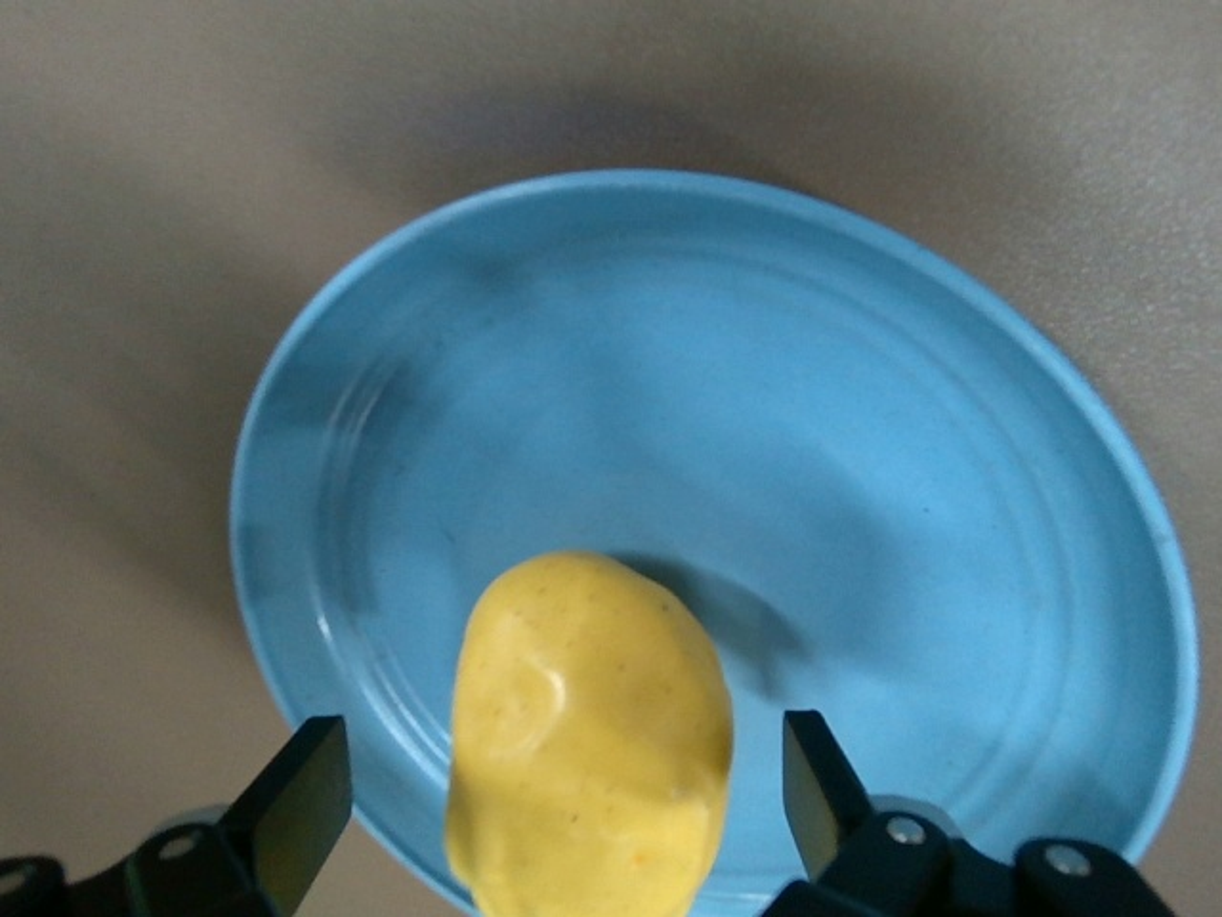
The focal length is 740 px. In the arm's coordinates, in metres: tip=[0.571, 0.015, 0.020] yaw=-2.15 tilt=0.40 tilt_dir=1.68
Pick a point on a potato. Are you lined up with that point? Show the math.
Potato: pixel (594, 734)
Going straight down, the gripper lands at: (567, 730)
Offset right in the image ≈ 0.014 m
Offset up in the image ≈ 0.019 m
Image right, in the arm's axes = (cos(yaw), sin(yaw)) = (cos(-2.15), sin(-2.15)) = (-0.547, -0.837)
Image up, in the arm's axes = (-sin(yaw), cos(yaw)) = (0.837, -0.547)
Move = offset right × image right + offset up × image up = 0.014 × (-0.547, -0.837) + 0.019 × (0.837, -0.547) = (0.008, -0.022) m
Target = tip + move = (0.571, 0.015) + (0.008, -0.022) = (0.579, -0.007) m
Distance to move = √(0.008² + (-0.022)²) = 0.023 m
Lined up (within 0.02 m)? 0.023 ≥ 0.02, so no
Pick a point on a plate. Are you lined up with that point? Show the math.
Plate: pixel (860, 480)
Going straight down, the gripper lands at: (567, 730)
Offset right in the image ≈ 0.057 m
Offset up in the image ≈ 0.057 m
Image right, in the arm's axes = (cos(yaw), sin(yaw)) = (cos(-2.15), sin(-2.15)) = (-0.547, -0.837)
Image up, in the arm's axes = (-sin(yaw), cos(yaw)) = (0.837, -0.547)
Move = offset right × image right + offset up × image up = 0.057 × (-0.547, -0.837) + 0.057 × (0.837, -0.547) = (0.017, -0.079) m
Target = tip + move = (0.571, 0.015) + (0.017, -0.079) = (0.588, -0.064) m
Distance to move = √(0.017² + (-0.079)²) = 0.081 m
Lined up (within 0.02 m)? 0.081 ≥ 0.02, so no
